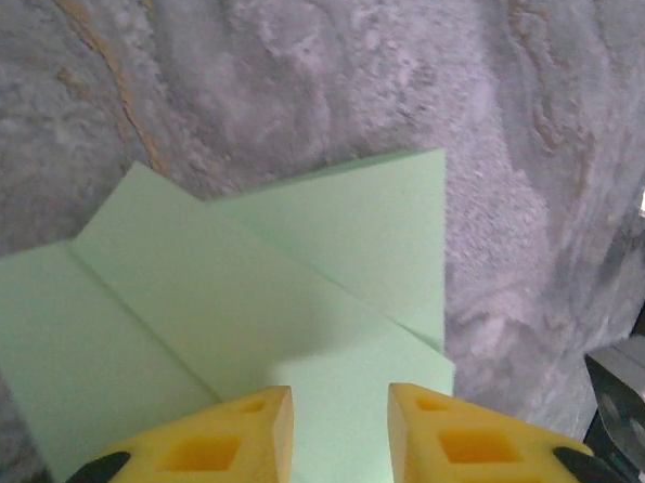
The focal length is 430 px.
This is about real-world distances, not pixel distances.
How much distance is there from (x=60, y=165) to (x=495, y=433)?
79mm

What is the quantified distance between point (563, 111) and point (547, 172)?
0.077ft

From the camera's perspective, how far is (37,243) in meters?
0.062

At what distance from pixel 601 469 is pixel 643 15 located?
210mm

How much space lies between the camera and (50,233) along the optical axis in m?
0.063

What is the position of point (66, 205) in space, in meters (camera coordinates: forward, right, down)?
(0.063, -0.038, -0.005)

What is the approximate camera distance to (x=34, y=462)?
70 mm

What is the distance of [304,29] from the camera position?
0.080m

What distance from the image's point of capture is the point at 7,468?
0.067 metres

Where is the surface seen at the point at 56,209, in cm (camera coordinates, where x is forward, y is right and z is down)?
(6.2, -3.9, -0.5)

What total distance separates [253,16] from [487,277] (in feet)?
0.395

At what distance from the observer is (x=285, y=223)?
0.289ft

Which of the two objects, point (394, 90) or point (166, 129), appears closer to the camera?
point (166, 129)

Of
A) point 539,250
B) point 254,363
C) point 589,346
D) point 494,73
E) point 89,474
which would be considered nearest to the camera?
point 89,474

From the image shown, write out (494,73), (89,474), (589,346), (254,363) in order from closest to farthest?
(89,474) < (254,363) < (494,73) < (589,346)

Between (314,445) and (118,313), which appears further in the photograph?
(314,445)

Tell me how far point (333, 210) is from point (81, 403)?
6.0 centimetres

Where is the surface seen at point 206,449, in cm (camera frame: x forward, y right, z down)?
(7.2, -2.0, 3.6)

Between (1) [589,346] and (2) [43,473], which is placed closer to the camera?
(2) [43,473]

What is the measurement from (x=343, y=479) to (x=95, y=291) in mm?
89

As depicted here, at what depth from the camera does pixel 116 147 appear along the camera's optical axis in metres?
0.065

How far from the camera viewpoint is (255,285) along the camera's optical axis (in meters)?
0.086

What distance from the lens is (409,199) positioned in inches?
4.28
